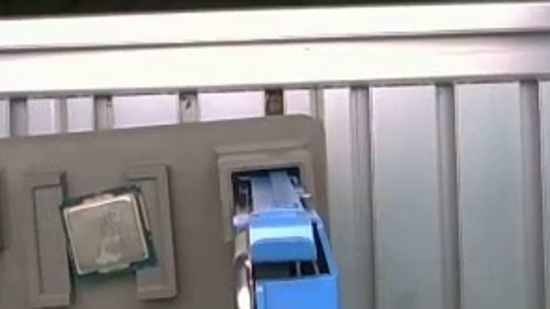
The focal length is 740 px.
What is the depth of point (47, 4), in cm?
115.8
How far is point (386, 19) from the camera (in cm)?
34.0
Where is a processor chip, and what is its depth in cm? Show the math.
Pixel: (107, 231)
Opposite edges: (67, 240), (146, 226)
Size in pixels = √((146 - 67)² + (240 - 226)²) = 80 px
Actual size ≈ 3.5 cm
Depth = focal length × actual size / size in pixels = 740 × 3.5 / 80 = 32.4 cm
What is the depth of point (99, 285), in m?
0.333
